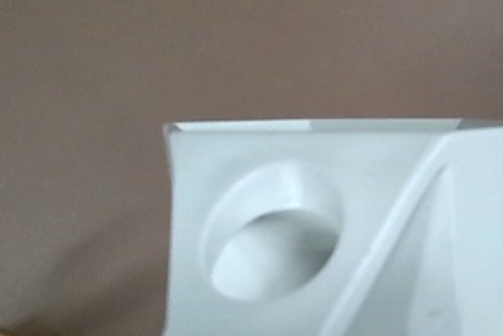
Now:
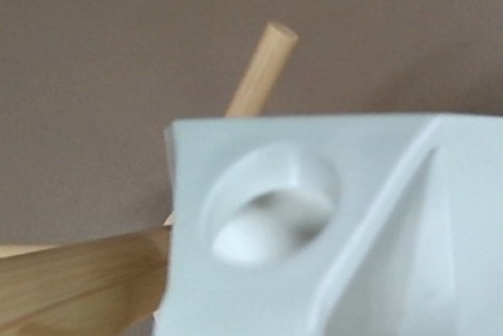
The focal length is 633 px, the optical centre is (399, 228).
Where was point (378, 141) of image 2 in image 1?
moved
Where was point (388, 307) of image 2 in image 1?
moved
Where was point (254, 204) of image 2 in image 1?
moved
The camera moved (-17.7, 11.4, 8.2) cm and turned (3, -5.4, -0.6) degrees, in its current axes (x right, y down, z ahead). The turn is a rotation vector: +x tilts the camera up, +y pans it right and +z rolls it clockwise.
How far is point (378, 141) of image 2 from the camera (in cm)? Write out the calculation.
Match in image 1: it moved, so can't triangulate
Depth by eye ≈ 9.9 cm
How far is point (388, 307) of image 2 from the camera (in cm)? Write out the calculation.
Match in image 1: it moved, so can't triangulate
Depth by eye ≈ 10.8 cm
